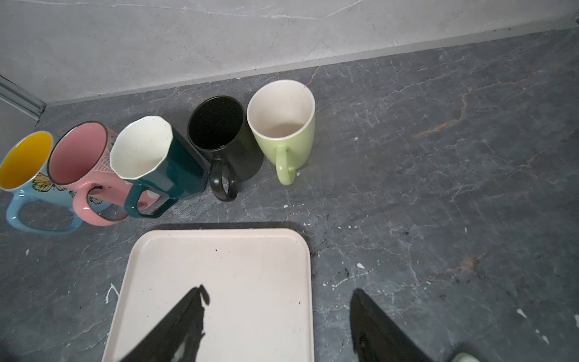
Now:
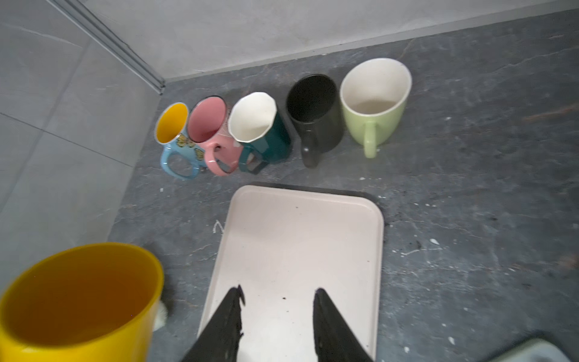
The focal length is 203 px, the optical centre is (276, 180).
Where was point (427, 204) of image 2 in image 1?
[349, 227]
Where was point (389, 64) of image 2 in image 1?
[293, 85]
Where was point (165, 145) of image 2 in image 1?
[14, 191]
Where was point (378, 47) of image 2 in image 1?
[289, 73]
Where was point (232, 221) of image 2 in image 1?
[132, 282]
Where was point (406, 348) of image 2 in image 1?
out of view
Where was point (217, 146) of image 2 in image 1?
[96, 186]
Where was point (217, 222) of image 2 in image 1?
[112, 286]
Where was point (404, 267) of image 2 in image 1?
[336, 301]
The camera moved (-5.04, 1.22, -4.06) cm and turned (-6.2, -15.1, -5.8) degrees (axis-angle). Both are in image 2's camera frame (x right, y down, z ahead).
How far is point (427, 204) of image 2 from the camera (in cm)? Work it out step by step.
In image 1: (349, 227)
Lens distortion: small
Without the rotation = (349, 227) rotated by (6.2, 15.1, 5.8) degrees = (410, 220)
Disparity in x = 410 - 427 = -17 px
Pixels from centre = 410 - 276 = 134 px
Depth = (focal length * move right - pixels from centre * move ahead) / disparity = (203 * (-5.04) - 134 * (-4.06)) / (-17) = (-1023.12 - (-544.04)) / (-17) = -479.08 / (-17) = 28.2 cm
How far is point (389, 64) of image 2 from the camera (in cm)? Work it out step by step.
In image 1: (293, 85)
Lens distortion: small, but non-square pixels can throw off triangulation
Depth by eye ≈ 26.4 cm
